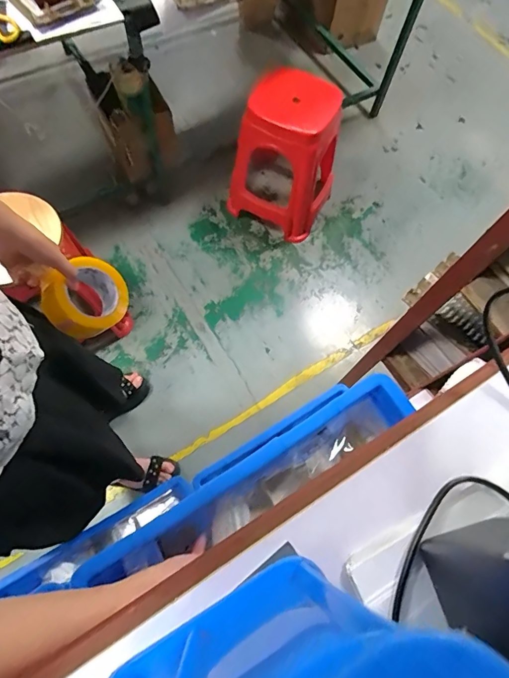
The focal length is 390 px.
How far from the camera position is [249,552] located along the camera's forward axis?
22.5 centimetres

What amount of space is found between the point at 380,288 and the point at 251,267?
50.6cm

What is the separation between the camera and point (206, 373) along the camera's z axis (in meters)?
1.36

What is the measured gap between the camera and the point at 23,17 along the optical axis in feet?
2.91

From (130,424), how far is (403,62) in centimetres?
227.3

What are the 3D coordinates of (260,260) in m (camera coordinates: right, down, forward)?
(0.022, -0.307, 1.548)

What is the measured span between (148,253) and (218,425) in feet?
2.34

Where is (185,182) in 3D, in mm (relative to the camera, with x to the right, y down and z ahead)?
(-287, -647, 1633)

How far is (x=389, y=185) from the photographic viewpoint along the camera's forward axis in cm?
175.0

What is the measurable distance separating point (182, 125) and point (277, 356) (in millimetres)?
1367

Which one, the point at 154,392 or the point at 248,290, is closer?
the point at 154,392

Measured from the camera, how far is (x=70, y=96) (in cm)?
186.4

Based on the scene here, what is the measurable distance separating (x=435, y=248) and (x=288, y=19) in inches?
57.44

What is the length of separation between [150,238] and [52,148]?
31.52 inches

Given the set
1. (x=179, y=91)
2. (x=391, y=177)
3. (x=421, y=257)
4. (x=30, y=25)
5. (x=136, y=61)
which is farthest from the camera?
(x=179, y=91)

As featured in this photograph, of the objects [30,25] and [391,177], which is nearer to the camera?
[30,25]

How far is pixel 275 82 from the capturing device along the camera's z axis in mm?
1352

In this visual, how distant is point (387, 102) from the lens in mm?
1986

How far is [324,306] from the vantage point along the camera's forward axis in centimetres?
148.1

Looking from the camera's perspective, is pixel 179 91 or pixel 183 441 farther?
pixel 179 91

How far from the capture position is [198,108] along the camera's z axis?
2.06 metres

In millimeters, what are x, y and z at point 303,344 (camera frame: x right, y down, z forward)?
(176, 21, 1423)

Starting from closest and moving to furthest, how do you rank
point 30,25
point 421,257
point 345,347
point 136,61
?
point 30,25, point 136,61, point 345,347, point 421,257
